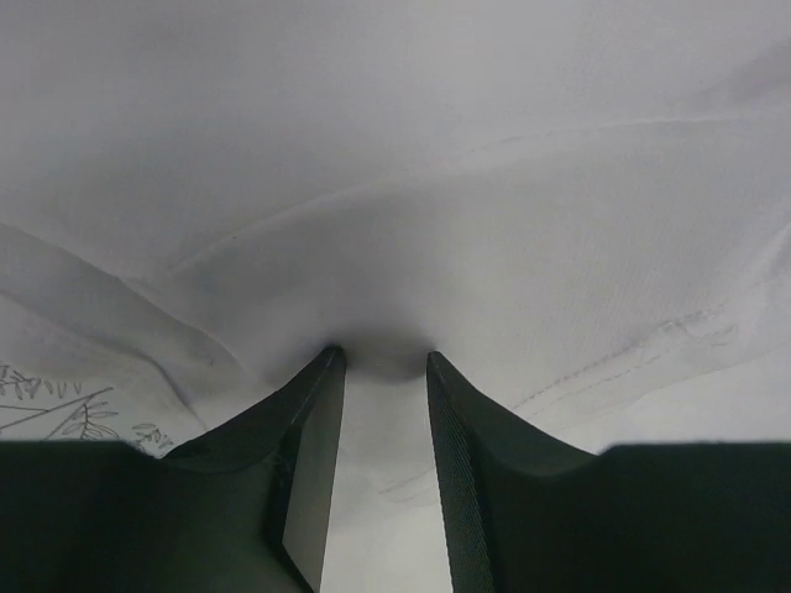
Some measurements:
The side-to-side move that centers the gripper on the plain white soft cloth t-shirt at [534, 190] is 4.1 centimetres to the right.
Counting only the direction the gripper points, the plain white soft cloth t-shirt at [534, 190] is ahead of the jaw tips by 2.4 centimetres.
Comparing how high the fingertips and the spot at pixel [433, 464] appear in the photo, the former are higher.
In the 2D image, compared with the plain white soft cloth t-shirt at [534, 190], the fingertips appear lower.
